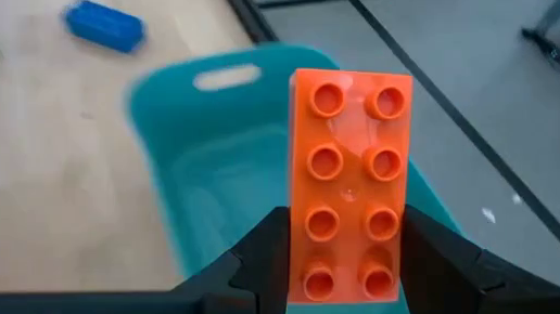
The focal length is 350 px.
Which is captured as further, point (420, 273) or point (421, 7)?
point (421, 7)

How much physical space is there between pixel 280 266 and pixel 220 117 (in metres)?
0.206

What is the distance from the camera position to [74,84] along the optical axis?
313 mm

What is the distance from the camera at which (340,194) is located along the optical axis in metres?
0.092

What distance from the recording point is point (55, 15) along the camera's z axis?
36.2 cm

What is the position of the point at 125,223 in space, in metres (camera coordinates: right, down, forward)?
(-0.106, 0.046, 0.249)

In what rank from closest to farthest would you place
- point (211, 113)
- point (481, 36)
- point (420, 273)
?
point (420, 273)
point (211, 113)
point (481, 36)

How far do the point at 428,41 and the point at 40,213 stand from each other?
1.996 m

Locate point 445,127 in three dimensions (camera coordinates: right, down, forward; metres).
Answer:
(0.739, -0.133, 1.505)

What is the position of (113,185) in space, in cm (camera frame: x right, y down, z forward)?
(-12.1, 2.1, 26.4)

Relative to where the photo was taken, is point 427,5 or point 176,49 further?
point 427,5

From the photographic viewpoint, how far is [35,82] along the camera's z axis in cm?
31.0

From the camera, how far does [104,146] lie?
11.09 inches

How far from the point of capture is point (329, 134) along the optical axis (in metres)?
0.092

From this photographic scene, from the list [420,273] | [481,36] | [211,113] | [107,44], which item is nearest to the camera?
[420,273]

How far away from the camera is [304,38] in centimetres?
173.4

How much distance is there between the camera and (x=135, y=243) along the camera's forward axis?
0.242 m

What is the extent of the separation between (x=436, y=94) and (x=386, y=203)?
172.5cm

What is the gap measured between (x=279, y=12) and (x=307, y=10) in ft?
0.530

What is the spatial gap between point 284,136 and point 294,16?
1688 mm

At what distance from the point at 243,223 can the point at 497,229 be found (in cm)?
130.2

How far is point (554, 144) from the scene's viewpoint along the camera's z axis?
1.516m
